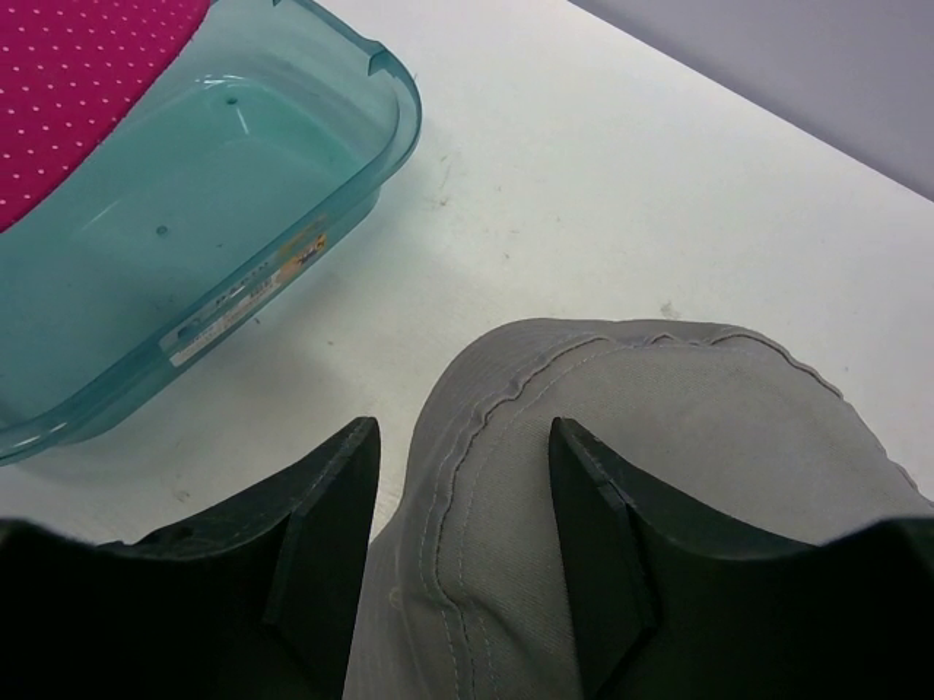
If the robot kept only the left half of the image, would the grey hat at pixel (705, 404) still be visible?
a. yes
b. no
Answer:
b.
Would the left arm have the shorter reach to the teal tray at pixel (257, 152), if arms stood at the photo's left and right edges?
a. yes
b. no
Answer:
a.
Does hugging the left side of the frame give more or less clearance from the teal tray at pixel (257, 152) than hugging the right side?
a. more
b. less
Answer:
b.
